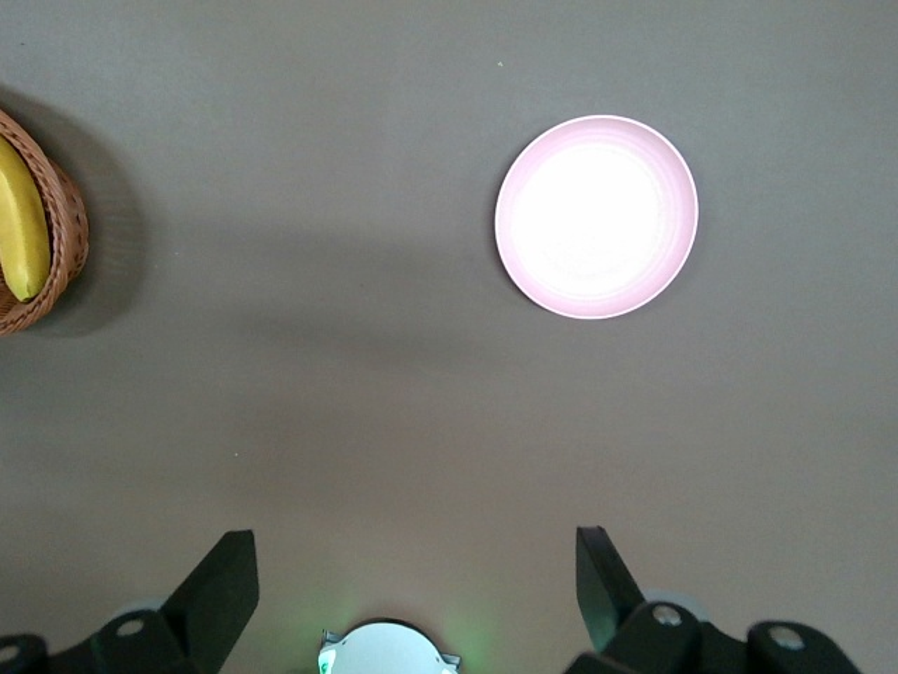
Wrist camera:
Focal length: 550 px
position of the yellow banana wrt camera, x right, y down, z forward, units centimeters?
(-43.6, -11.6, 54.1)
